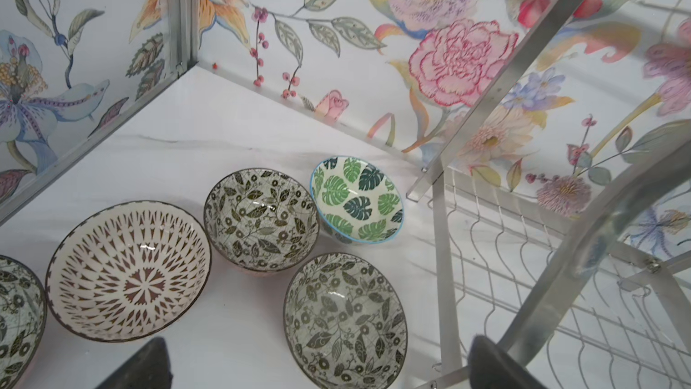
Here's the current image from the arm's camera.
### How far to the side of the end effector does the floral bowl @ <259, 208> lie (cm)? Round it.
left: 7cm

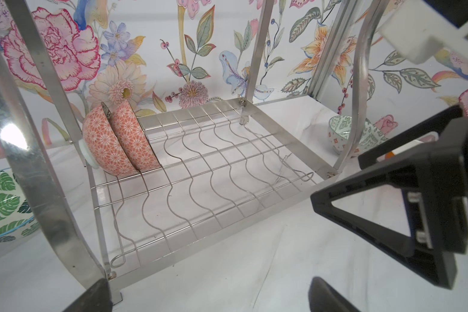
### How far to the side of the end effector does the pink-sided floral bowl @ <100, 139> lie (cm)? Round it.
left: 15cm

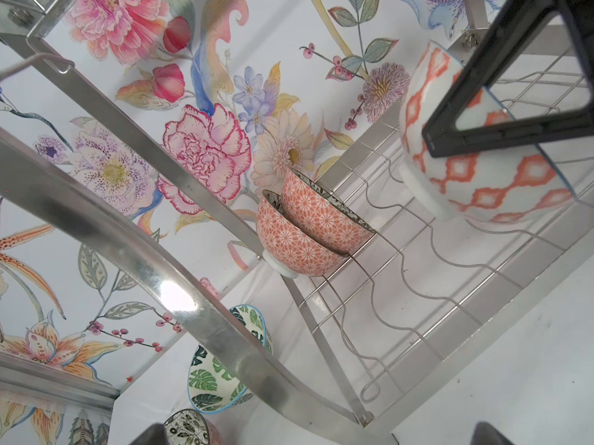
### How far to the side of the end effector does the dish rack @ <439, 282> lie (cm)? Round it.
right: 12cm

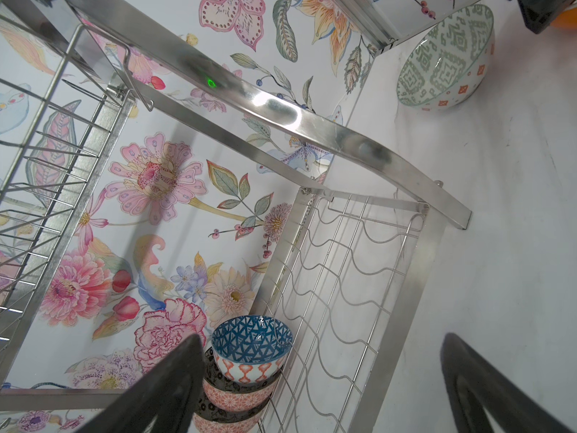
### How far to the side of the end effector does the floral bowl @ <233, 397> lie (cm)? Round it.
left: 11cm

